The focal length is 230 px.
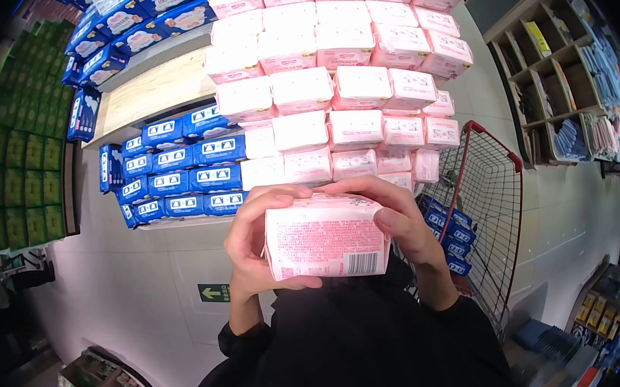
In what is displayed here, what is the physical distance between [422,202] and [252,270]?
84.7 centimetres

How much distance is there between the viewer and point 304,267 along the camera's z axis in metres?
0.18

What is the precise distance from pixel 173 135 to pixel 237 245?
1.436 feet

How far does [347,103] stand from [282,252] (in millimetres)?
326

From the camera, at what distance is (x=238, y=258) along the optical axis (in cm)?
20.0

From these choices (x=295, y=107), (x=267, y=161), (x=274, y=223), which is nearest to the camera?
(x=274, y=223)

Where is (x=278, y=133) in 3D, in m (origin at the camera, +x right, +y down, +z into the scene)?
(-0.061, -0.116, 0.434)

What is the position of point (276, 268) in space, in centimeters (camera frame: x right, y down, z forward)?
(-2.8, 6.2, 18.4)

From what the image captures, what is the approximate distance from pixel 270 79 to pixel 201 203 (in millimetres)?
374

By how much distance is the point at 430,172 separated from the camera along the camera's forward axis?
1.768 feet

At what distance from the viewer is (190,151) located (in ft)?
1.73

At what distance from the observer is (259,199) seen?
0.18 meters

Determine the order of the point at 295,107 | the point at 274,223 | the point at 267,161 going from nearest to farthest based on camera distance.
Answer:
the point at 274,223 → the point at 295,107 → the point at 267,161

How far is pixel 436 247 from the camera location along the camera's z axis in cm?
22.6

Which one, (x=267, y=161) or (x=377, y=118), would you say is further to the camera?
(x=267, y=161)

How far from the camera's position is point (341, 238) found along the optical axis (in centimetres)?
18.2

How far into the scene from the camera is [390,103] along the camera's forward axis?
42.1cm

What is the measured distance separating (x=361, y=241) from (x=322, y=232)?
3.3 centimetres

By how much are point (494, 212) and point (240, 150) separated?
1.09 meters

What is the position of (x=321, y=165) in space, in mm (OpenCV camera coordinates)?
(24, -60, 495)

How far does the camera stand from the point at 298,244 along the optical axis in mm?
183

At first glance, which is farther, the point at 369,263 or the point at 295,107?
the point at 295,107
